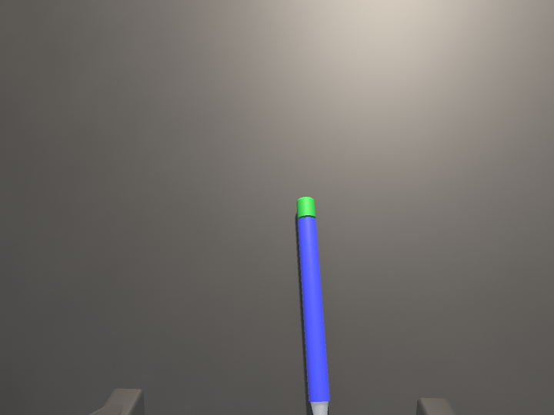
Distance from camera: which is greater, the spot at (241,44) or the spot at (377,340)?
It would be the spot at (241,44).

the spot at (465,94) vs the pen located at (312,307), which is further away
the spot at (465,94)

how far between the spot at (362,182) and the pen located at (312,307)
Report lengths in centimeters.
6.9 centimetres

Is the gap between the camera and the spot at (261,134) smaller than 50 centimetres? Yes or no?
yes

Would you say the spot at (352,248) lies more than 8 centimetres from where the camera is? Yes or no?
yes

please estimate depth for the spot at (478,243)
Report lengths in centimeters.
19.5 centimetres, roughly.

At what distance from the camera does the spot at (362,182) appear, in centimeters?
The depth is 21.6 centimetres.

